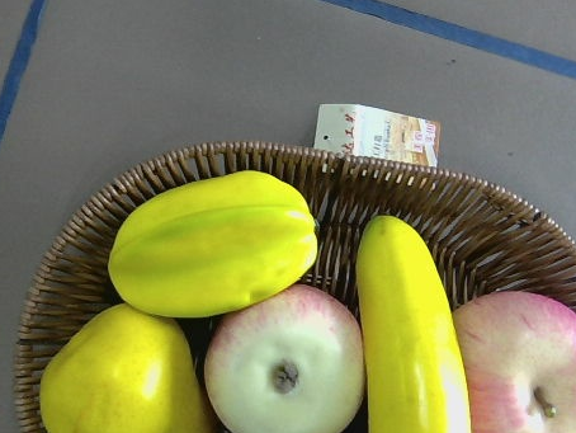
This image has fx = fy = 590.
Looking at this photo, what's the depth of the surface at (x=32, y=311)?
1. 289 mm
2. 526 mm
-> 1
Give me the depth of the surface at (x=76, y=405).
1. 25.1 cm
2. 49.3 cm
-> 1
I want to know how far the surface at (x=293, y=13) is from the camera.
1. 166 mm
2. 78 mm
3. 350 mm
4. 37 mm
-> 3
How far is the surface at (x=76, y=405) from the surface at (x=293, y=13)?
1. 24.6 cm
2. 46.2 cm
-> 1
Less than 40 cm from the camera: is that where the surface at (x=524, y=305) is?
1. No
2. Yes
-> 2
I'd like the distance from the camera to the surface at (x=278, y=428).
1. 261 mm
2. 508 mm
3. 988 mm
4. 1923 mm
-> 1
